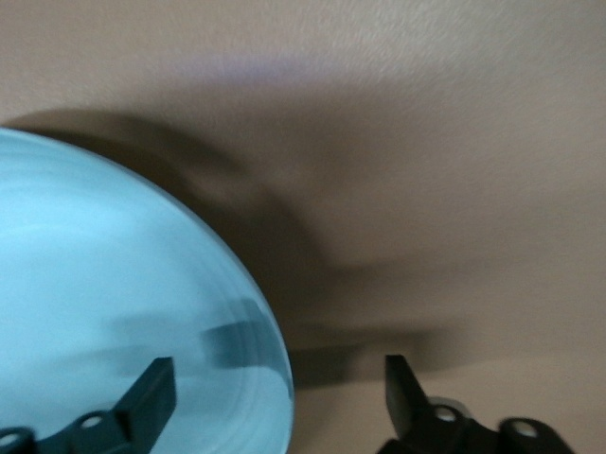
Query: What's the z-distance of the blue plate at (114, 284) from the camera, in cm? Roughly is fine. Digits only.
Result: 15
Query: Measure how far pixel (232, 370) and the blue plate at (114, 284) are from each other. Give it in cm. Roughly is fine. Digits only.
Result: 6
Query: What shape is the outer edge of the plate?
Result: Its edge is curved, like part of a circle.
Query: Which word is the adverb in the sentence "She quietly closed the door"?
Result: The adverb is "quietly".
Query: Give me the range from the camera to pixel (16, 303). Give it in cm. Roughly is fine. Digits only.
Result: 16
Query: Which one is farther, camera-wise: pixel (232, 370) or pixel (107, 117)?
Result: pixel (232, 370)
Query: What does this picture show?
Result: A light blue plate lies partly in view on a plain beige surface, with dark shadows beside it and two black gripper fingers at the bottom edge.
